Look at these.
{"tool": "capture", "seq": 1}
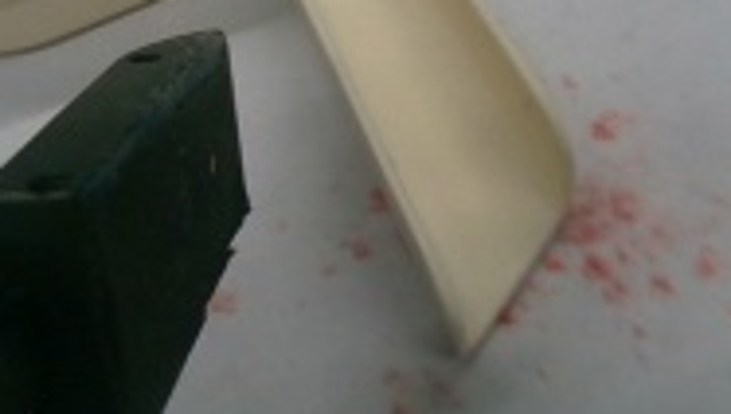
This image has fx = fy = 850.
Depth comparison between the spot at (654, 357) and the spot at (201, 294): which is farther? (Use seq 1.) The spot at (654, 357).
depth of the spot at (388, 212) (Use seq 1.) 14.3cm.
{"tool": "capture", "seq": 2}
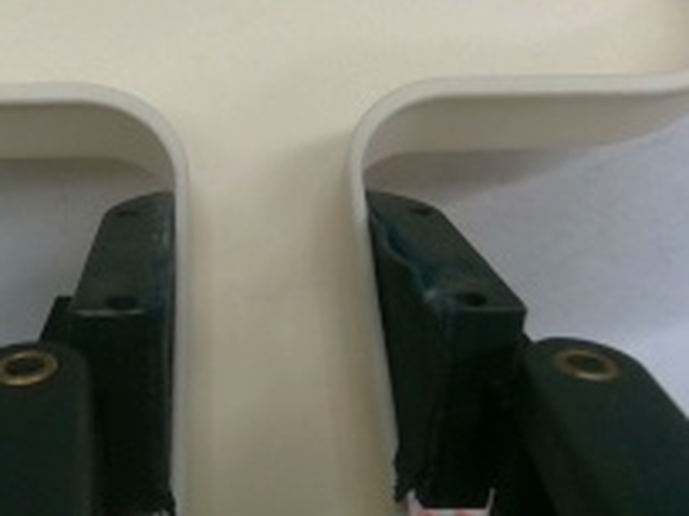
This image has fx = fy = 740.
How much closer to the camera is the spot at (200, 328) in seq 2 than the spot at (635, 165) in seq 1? 3.8cm.
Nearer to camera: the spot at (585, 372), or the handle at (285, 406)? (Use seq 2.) The spot at (585, 372).
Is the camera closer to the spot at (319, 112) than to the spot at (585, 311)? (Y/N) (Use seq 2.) Y.
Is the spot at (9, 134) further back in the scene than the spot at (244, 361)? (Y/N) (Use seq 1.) Y.
